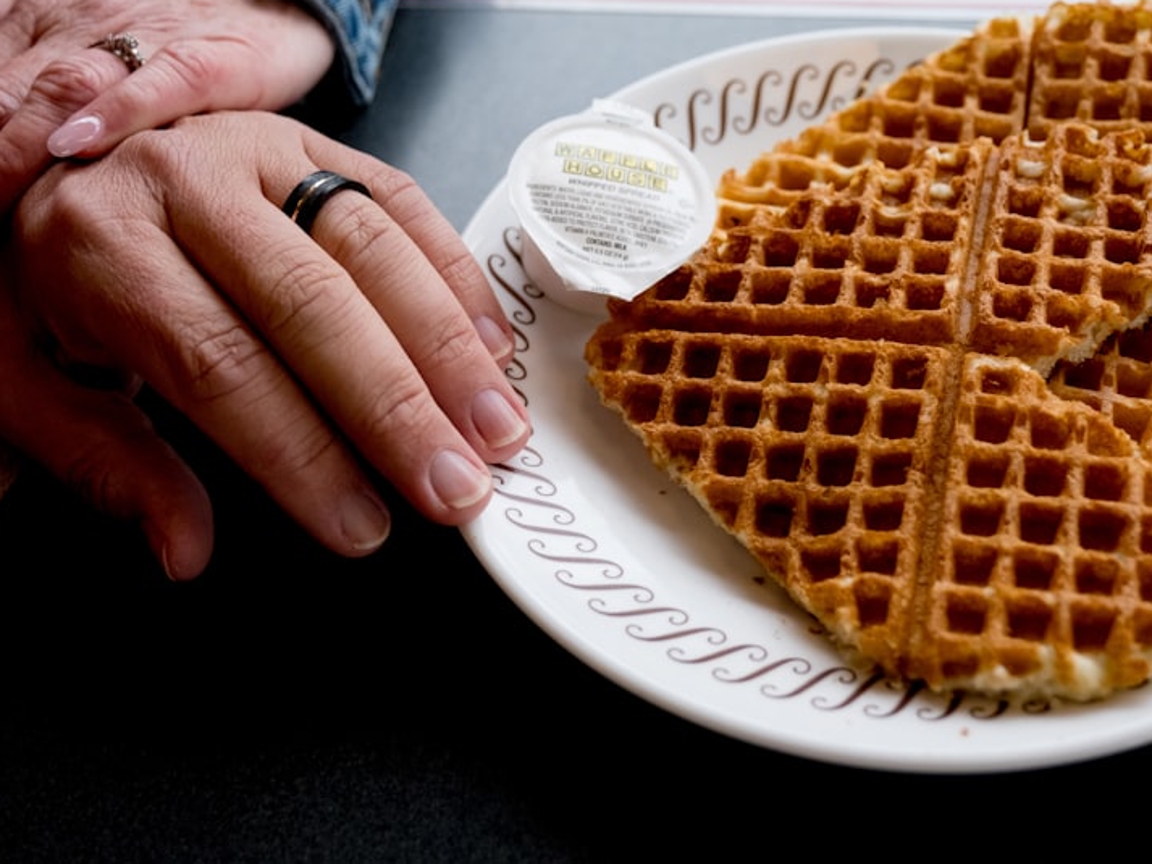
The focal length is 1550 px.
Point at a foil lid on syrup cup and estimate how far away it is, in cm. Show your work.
Position in the image: (606, 205)
Edge pixels: (522, 265), (685, 149)
Apparent size = √((685 - 522)² + (265 - 149)²) = 200 px
Actual size ≈ 4.8 cm
Depth = focal length × actual size / apparent size = 1550 × 4.8 / 200 = 37.2 cm
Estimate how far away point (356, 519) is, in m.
0.33
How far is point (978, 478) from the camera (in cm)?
33.8
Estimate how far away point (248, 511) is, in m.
0.36
